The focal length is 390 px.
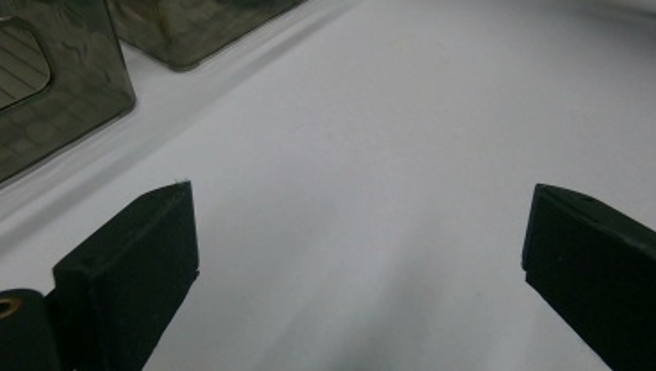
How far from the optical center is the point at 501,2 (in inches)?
12.96

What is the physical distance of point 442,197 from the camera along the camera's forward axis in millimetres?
185

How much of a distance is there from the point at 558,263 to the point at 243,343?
100 mm

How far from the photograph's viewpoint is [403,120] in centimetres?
21.8

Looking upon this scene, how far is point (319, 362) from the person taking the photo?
0.432 ft

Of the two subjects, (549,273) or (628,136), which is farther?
(628,136)

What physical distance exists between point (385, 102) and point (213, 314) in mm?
150

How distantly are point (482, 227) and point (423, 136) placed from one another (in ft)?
0.20

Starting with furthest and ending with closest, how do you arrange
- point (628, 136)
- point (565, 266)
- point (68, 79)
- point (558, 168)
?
1. point (628, 136)
2. point (558, 168)
3. point (68, 79)
4. point (565, 266)

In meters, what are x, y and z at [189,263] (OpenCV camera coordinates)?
(-0.032, 0.018, 0.090)

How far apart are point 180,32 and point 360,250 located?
153mm

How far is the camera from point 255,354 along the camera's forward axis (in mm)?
131

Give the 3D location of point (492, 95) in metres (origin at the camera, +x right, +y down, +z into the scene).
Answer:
(0.104, -0.057, 0.242)

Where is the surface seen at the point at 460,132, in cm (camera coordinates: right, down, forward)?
(7.4, -2.9, 21.6)

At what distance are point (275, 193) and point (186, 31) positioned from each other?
0.360ft

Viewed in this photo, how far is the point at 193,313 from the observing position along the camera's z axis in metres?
0.14

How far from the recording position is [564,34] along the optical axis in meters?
0.30

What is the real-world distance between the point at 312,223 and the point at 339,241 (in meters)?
0.01

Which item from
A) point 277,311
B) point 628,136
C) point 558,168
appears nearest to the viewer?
point 277,311

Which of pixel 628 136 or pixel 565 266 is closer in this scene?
pixel 565 266

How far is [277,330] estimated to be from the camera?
0.450 feet

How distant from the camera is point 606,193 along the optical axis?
0.644ft
